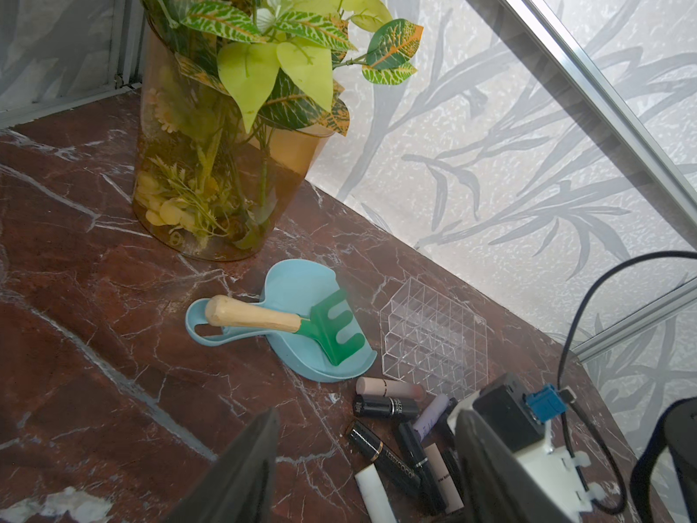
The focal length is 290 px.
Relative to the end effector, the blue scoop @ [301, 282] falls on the left.
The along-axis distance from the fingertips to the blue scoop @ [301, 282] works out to 25.2 cm.
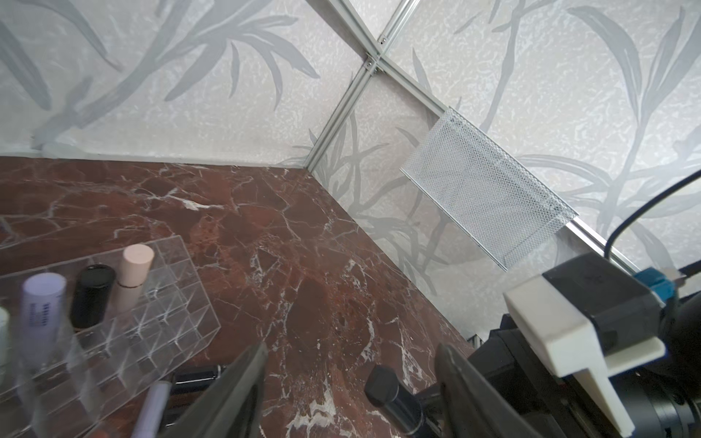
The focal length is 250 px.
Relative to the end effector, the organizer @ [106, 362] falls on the left.
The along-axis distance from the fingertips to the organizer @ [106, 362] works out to 7.3 cm.
